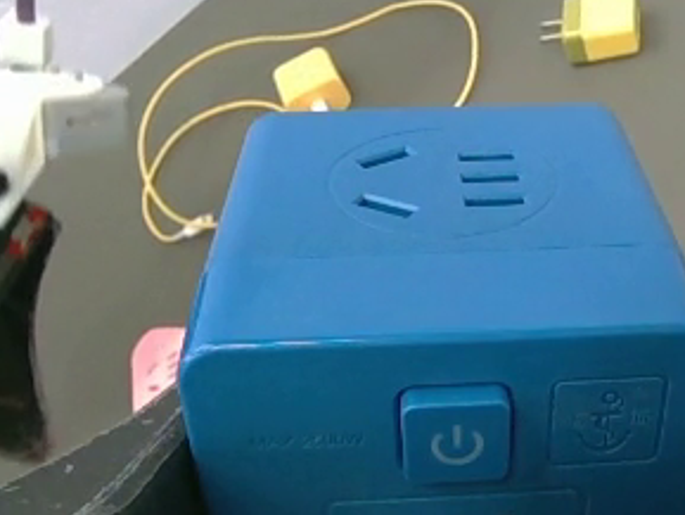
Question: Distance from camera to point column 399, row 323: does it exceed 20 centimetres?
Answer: No.

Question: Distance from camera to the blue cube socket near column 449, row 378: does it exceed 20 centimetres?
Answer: No.

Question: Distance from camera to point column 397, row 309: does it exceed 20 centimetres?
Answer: No.

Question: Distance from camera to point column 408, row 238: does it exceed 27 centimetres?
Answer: No.

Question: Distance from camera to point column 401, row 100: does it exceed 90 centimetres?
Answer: No.

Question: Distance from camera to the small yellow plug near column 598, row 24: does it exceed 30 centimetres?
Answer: Yes.

